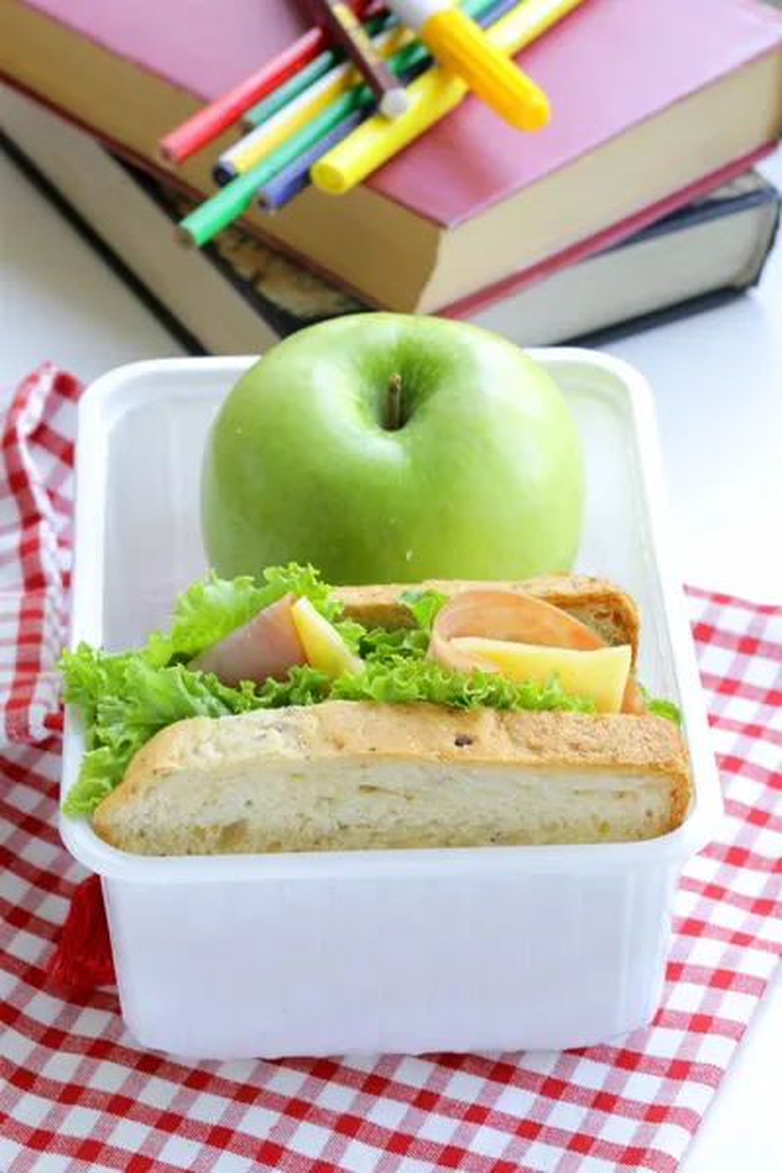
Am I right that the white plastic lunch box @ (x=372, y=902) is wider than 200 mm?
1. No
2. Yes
1
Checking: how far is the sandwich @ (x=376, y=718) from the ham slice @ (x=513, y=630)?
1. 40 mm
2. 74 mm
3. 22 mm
1
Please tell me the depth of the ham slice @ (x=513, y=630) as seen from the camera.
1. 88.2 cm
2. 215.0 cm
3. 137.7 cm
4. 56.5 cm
4
